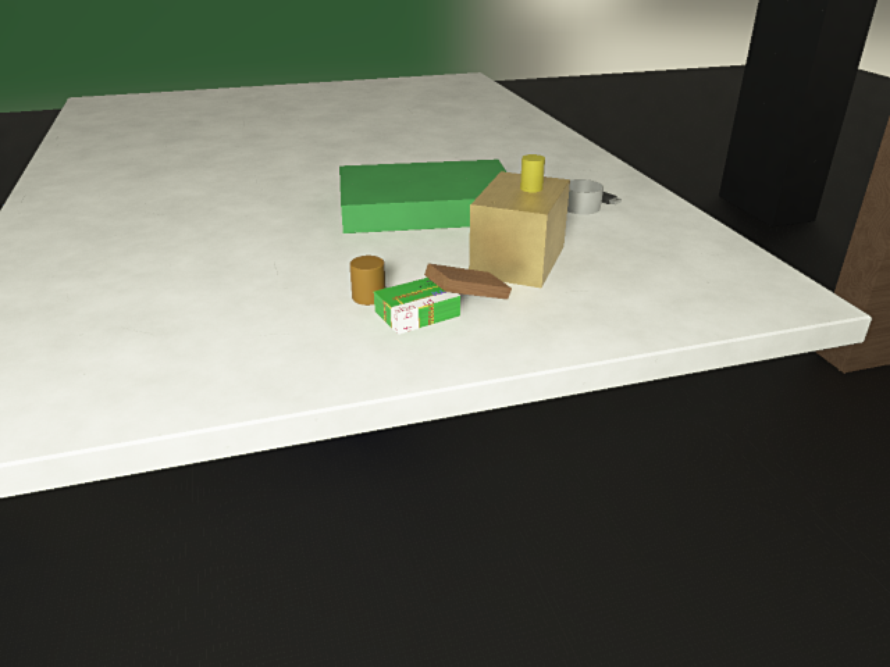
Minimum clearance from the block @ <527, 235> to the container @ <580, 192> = 10.0 centimeters
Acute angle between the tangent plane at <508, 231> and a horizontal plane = 90°
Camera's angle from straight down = 59°
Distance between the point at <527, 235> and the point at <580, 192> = 20.8 centimeters
